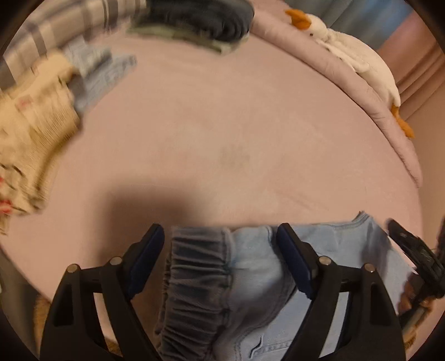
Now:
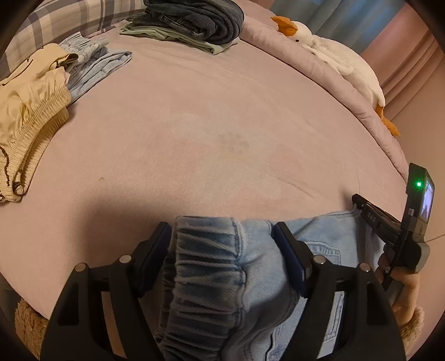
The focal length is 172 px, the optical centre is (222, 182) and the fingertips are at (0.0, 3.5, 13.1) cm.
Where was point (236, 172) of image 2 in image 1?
[235, 186]
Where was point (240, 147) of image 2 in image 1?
[242, 160]
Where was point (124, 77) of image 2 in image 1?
[129, 86]
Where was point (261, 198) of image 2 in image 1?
[258, 212]
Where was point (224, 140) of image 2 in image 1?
[226, 152]
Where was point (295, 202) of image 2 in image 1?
[292, 215]
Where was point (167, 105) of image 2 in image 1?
[170, 117]
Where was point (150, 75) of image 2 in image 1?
[154, 83]
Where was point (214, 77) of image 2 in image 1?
[219, 83]
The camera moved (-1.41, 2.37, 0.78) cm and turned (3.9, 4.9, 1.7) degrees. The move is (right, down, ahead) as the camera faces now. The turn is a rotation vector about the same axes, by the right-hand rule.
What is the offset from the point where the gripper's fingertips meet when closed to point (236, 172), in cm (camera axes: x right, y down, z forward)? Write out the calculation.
Match in image 1: (235, 186)
Lens distortion: small
With the camera's turn undone = (235, 186) rotated by (-3.9, -4.9, -1.7) degrees = (221, 198)
Shift in y = 198 − 172 = 26 px
Pixels from centre = 198 − 182 = 16 px
Depth = (focal length × move down − pixels from centre × move ahead) / shift = (172 × 2.37 − 16 × 0.78) / 26 = (407.64 − 12.48) / 26 = 395.16 / 26 = 15.2 cm
Right of the camera = (x − centre x) × depth / focal length = (236 − 222) × 15.2 / 172 = 1.2 cm
Down from the camera = (y − centre y) × depth / focal length = (172 − 182) × 15.2 / 172 = -0.9 cm
From the fingertips = (right, down, depth) − fingertips = (1.2, -0.9, 15.2) − (0.0, 3.5, 13.1) = (1.2, -4.4, 2.1) cm
Between the fingers? no
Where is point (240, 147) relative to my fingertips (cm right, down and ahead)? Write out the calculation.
Match in image 1: (242, 160)
Lens distortion: small
With the camera's turn undone = (242, 160) rotated by (-3.9, -4.9, -1.7) degrees = (227, 172)
Shift in y = 172 − 147 = 25 px
Pixels from centre = 172 − 182 = -10 px
Depth = (focal length × move down − pixels from centre × move ahead) / shift = (172 × 2.37 − (-10) × 0.78) / 25 = (407.64 − (-7.8)) / 25 = 415.44 / 25 = 16.6 cm
Right of the camera = (x − centre x) × depth / focal length = (240 − 222) × 16.6 / 172 = 1.7 cm
Down from the camera = (y − centre y) × depth / focal length = (147 − 182) × 16.6 / 172 = -3.4 cm
From the fingertips = (right, down, depth) − fingertips = (1.7, -3.4, 16.6) − (0.0, 3.5, 13.1) = (1.7, -6.9, 3.5) cm
Between the fingers? no
